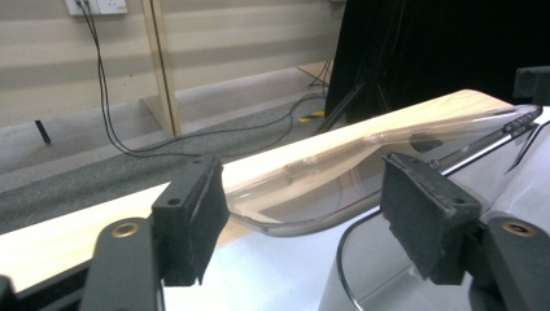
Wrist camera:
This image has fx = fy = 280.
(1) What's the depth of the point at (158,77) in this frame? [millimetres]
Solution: 1204
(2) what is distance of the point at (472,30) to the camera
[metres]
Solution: 1.100
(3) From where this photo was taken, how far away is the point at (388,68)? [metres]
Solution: 1.355
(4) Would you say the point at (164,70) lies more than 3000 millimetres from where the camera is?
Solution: No
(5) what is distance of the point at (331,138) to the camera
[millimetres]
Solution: 360
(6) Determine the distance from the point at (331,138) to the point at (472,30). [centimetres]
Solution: 112.7
